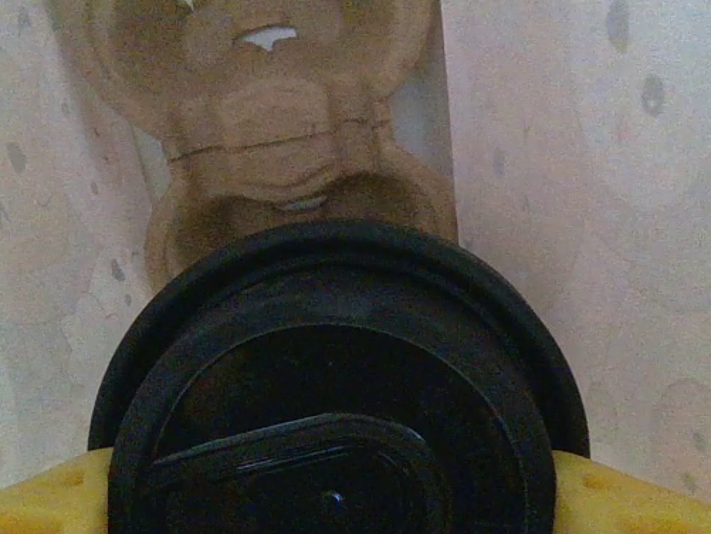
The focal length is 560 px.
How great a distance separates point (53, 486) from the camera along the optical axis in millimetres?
77

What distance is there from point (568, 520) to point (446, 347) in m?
0.027

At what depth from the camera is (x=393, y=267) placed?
0.299ft

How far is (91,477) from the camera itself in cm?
7.9

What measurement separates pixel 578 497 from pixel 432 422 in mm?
22

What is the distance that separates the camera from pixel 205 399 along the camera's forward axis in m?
0.078

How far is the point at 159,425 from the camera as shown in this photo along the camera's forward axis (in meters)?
0.077

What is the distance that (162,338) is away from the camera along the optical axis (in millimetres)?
92

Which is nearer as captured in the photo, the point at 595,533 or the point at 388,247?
the point at 595,533

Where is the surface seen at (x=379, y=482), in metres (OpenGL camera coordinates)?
(0.003, -0.031, -0.079)

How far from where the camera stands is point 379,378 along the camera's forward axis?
7.7 centimetres

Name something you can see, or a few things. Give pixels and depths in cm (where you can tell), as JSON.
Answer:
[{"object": "brown pulp cup carrier", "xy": [258, 122]}, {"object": "takeout coffee", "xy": [329, 450], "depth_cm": 7.7}]

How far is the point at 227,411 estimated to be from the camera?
3.09 inches

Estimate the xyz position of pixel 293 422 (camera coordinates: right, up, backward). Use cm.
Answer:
(-0.9, -2.2, -7.7)
